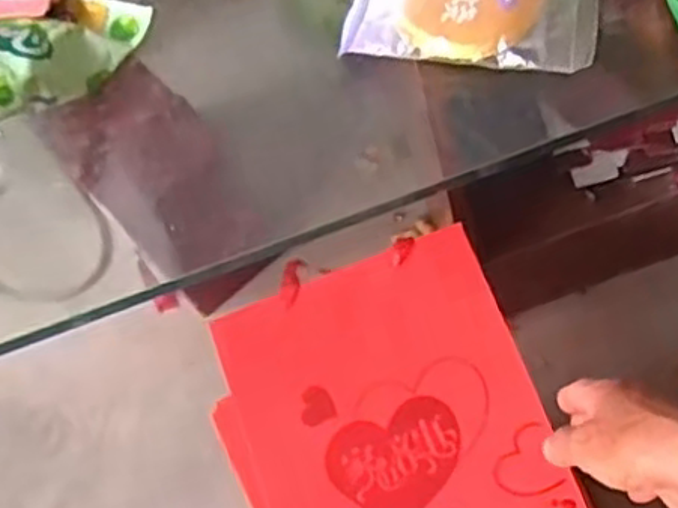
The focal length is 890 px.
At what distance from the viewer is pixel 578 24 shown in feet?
1.411

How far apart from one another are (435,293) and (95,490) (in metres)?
0.473

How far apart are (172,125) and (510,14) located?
513 mm

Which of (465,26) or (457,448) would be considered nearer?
(465,26)

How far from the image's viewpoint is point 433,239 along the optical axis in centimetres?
61.9

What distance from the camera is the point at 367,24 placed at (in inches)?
18.20

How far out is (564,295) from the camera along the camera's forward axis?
856 mm

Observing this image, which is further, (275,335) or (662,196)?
(662,196)

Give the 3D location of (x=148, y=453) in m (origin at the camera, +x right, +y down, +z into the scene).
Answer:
(-0.186, 0.200, 0.910)

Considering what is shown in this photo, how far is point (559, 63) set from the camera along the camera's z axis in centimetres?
42.5

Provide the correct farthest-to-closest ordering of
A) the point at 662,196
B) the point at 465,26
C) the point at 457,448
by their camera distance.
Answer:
the point at 662,196 → the point at 457,448 → the point at 465,26

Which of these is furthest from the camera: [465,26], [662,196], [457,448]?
[662,196]

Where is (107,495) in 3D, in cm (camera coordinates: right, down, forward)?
(-22.2, 23.8, 89.9)

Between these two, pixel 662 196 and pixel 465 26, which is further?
pixel 662 196

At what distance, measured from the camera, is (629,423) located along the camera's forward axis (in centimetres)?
41.0

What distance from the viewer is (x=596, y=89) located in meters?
0.486

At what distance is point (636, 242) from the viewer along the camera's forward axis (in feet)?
2.709

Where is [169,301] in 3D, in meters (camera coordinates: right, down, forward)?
(-0.176, 0.052, 0.985)

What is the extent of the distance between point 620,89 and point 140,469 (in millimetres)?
629

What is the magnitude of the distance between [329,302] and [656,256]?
1.262 ft

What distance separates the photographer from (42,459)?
3.060 feet

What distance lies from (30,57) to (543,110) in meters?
0.267

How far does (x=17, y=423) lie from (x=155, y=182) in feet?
0.956
